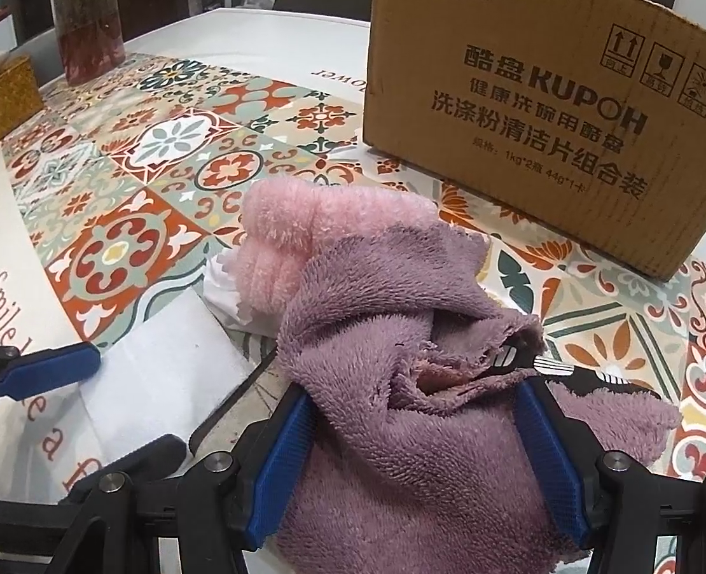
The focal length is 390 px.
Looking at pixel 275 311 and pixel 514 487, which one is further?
pixel 275 311

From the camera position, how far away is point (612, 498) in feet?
0.190

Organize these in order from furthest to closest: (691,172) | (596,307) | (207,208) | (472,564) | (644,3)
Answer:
(207,208) > (596,307) > (691,172) > (644,3) > (472,564)

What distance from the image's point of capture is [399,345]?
0.349ft

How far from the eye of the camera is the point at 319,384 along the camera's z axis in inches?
4.01

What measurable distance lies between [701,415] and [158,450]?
0.250 m

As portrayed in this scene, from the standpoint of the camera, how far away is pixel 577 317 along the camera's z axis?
17.9 cm

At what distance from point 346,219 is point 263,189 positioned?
0.117ft

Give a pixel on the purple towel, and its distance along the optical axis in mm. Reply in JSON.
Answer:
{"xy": [410, 415], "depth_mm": 94}

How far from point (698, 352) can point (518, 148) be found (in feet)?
0.534

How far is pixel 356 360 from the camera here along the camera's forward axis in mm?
103

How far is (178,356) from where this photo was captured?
16.9 centimetres

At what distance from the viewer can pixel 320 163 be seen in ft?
0.869

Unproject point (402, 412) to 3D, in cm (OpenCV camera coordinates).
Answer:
(1.2, 3.2, 9.5)

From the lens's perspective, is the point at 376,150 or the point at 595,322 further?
the point at 376,150

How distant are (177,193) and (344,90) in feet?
0.650

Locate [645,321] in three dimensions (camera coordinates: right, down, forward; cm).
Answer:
(16.3, 2.0, 17.5)

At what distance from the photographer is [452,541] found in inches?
3.25
